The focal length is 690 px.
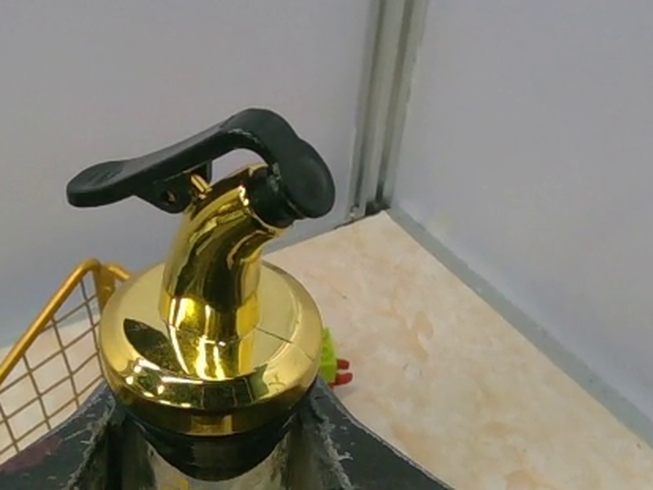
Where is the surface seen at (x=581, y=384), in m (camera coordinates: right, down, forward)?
(0.178, 0.100, 0.505)

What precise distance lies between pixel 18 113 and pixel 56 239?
4.37 inches

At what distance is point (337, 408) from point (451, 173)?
0.49m

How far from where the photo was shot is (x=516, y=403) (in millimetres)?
475

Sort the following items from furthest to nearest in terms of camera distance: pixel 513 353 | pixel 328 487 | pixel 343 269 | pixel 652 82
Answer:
1. pixel 343 269
2. pixel 513 353
3. pixel 652 82
4. pixel 328 487

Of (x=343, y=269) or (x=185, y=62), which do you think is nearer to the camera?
(x=185, y=62)

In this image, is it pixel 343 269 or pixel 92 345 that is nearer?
pixel 92 345

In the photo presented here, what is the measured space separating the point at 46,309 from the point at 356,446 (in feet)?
0.45

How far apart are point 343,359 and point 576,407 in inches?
6.23

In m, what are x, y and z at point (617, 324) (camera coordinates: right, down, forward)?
(0.198, 0.056, 0.496)

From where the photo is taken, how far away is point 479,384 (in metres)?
0.48

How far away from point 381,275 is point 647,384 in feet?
0.66

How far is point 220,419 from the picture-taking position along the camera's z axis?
0.10 meters

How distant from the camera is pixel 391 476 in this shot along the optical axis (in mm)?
86

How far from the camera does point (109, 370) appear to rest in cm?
10.2

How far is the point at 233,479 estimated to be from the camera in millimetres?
115

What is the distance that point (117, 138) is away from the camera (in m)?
0.49

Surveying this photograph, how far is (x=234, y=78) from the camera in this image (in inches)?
20.65

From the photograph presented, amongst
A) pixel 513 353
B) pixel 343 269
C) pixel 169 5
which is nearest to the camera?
pixel 169 5

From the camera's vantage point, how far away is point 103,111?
1.560ft

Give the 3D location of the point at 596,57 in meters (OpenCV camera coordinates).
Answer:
(0.165, -0.115, 0.452)

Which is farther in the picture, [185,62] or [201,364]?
[185,62]

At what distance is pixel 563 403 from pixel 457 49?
270 millimetres
